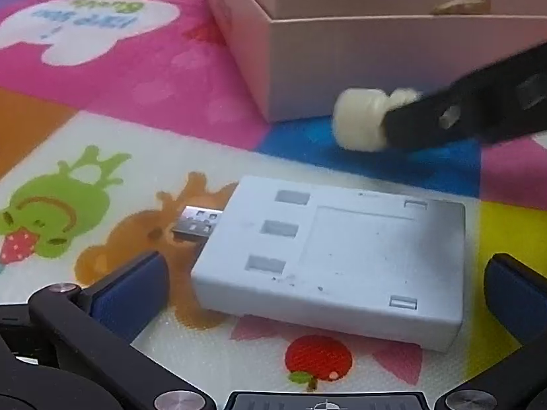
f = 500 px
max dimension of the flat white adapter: 7 cm
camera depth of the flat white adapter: 13 cm
